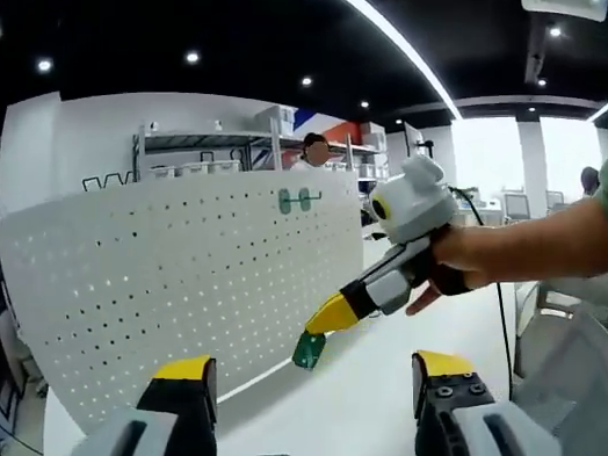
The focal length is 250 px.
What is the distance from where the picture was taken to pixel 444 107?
4054mm

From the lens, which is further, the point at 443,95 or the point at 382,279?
the point at 443,95

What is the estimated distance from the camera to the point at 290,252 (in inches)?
17.78

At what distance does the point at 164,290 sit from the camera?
0.289m

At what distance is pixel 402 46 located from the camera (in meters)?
1.892

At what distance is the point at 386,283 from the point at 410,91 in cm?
494.1

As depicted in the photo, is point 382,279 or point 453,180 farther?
point 453,180

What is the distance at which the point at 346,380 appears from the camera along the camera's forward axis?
0.376 metres

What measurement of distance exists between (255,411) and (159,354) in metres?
0.180

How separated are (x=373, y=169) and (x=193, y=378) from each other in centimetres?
452.7

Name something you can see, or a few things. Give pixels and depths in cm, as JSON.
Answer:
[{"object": "tabletop", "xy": [374, 412], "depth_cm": 28.5}, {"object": "green hook", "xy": [309, 350], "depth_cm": 21.6}, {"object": "white pegboard", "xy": [182, 273], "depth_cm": 31.0}]

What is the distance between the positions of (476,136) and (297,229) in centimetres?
566.3

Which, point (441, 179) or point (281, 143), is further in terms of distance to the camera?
point (281, 143)

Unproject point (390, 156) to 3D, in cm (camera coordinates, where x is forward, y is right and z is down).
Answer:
(539.8, 203.0, -172.7)

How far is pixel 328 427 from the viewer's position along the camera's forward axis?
0.271 metres

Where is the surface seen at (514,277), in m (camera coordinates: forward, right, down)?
(0.178, 0.215, 0.047)

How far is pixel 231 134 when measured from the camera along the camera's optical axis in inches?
94.13

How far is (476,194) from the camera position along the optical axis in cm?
316.0
